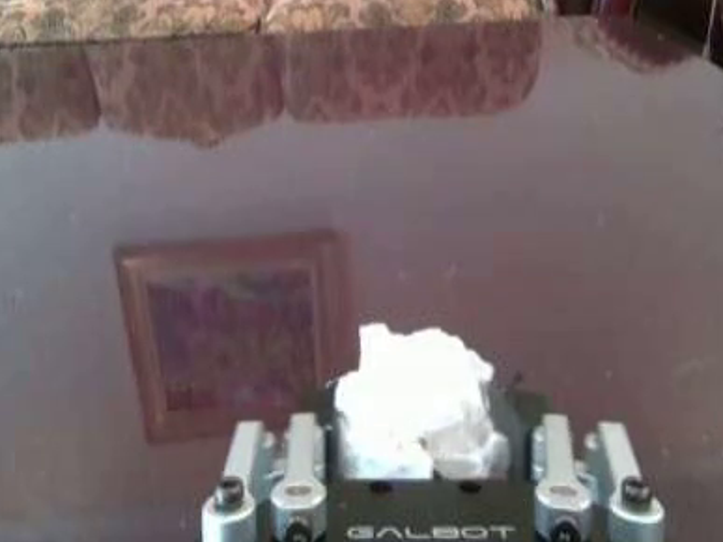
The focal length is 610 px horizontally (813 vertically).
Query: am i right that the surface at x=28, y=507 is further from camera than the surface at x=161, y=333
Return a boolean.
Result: False
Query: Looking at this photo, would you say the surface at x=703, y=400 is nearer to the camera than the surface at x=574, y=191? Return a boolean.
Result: True
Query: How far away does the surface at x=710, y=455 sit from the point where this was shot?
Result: Approx. 9.0 inches.
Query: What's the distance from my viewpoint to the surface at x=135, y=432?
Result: Approx. 9.9 inches.
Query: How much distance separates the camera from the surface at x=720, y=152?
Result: Approx. 17.0 inches.
